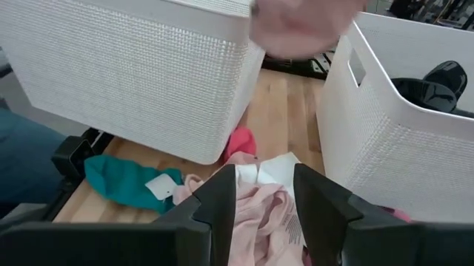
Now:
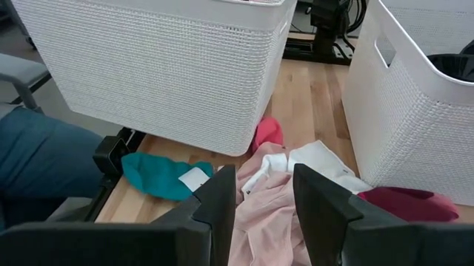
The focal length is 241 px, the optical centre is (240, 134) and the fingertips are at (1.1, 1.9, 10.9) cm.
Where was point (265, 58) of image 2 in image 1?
[239, 69]
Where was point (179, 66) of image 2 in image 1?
[151, 69]
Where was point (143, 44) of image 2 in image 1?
[113, 44]
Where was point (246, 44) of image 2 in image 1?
[220, 54]
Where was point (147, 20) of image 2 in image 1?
[118, 19]
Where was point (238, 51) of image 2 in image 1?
[211, 59]
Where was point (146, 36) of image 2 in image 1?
[117, 36]
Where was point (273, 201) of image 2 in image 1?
[239, 213]
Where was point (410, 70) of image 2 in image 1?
[377, 92]
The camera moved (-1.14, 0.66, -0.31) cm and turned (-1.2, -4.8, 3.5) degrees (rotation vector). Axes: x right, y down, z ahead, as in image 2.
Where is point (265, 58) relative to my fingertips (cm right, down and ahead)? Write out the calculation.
Same point in image 1: (239, 69)
Lens distortion: small
Corrected for the turn = (239, 69) rotated by (1.2, 4.8, -3.5) degrees = (255, 63)
Disparity in x = 255 - 265 = -10 px
Pixels from centre = 255 - 240 = 15 px
Depth = (focal length * move right - pixels from centre * move ahead) / disparity = (241 * (-1.14) - 15 * (-0.31)) / (-10) = (-274.74 - (-4.65)) / (-10) = -270.09 / (-10) = 27.0 cm
Right of the camera = (x - centre x) * depth / focal length = (265 - 240) * 27.0 / 241 = 2.8 cm
Down from the camera = (y - centre y) * depth / focal length = (58 - 134) * 27.0 / 241 = -8.5 cm
From the fingertips = (right, down, depth) - fingertips = (2.8, -8.5, 27.0) - (1.1, 1.9, 10.9) = (1.7, -10.4, 16.1) cm
Is that point where the fingertips would close? no
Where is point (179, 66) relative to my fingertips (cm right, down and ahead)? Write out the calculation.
Same point in image 1: (151, 69)
Lens distortion: small
Corrected for the turn = (151, 69) rotated by (1.2, 4.8, -3.5) degrees = (169, 70)
Disparity in x = 169 - 179 = -10 px
Pixels from centre = 169 - 240 = -71 px
Depth = (focal length * move right - pixels from centre * move ahead) / disparity = (241 * (-1.14) - (-71) * (-0.31)) / (-10) = (-274.74 - 22.01) / (-10) = -296.75 / (-10) = 29.7 cm
Right of the camera = (x - centre x) * depth / focal length = (179 - 240) * 29.7 / 241 = -7.5 cm
Down from the camera = (y - centre y) * depth / focal length = (66 - 134) * 29.7 / 241 = -8.4 cm
From the fingertips = (right, down, depth) - fingertips = (-7.5, -8.4, 29.7) - (1.1, 1.9, 10.9) = (-8.6, -10.3, 18.8) cm
Is that point where the fingertips would close? no
